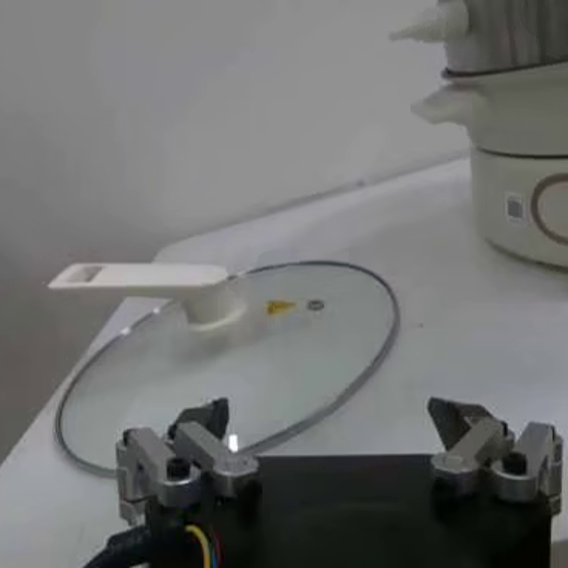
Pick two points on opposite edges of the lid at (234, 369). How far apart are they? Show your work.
Physical size ~ 27.5 cm
Edges: (59, 439), (396, 305)
Size in pixels = sqrt((396 - 59)**2 + (439 - 305)**2) = 363 px
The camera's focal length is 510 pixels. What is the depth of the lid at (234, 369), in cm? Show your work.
Distance from the camera = focal length * physical size / size in pixels = 510 * 27.5 / 363 = 38.6 cm
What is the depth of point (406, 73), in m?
0.69
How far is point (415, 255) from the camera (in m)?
0.48
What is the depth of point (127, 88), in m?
0.71
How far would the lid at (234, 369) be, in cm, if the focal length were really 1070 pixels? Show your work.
Distance from the camera = focal length * physical size / size in pixels = 1070 * 27.5 / 363 = 81.1 cm
